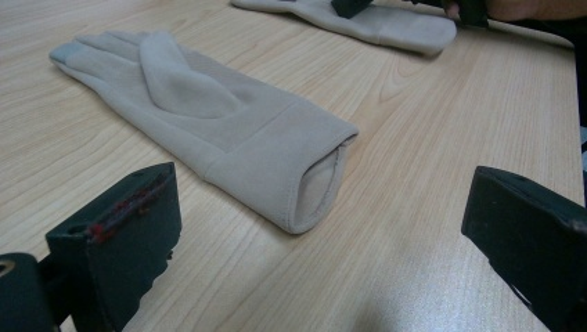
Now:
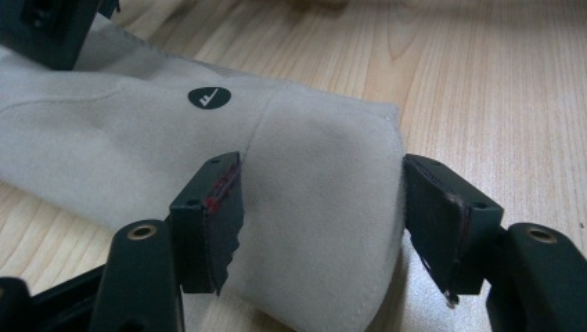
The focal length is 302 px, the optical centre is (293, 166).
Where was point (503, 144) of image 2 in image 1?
[441, 164]
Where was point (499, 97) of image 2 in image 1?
[448, 137]
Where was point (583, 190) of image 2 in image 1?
hidden
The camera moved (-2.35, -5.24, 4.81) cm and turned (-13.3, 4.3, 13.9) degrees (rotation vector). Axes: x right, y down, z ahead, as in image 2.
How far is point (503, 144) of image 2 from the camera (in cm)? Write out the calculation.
In image 1: (441, 164)
Lens distortion: small
Corrected for the turn = (441, 164) rotated by (13.3, -4.3, -13.9) degrees = (406, 61)
Parallax in x = 406 - 503 = -97 px
Pixels from centre = 406 - 293 = 113 px
Depth = (focal length * move right - pixels from centre * move ahead) / parallax = (302 * (-2.35) - 113 * 4.81) / (-97) = (-709.7 - 543.53) / (-97) = -1253.23 / (-97) = 12.9 cm
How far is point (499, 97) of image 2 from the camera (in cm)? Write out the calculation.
In image 1: (448, 137)
Lens distortion: small
Corrected for the turn = (448, 137) rotated by (13.3, -4.3, -13.9) degrees = (409, 31)
Parallax in x = 409 - 499 = -90 px
Pixels from centre = 409 - 293 = 116 px
Depth = (focal length * move right - pixels from centre * move ahead) / parallax = (302 * (-2.35) - 116 * 4.81) / (-90) = (-709.7 - 557.96) / (-90) = -1267.66 / (-90) = 14.1 cm
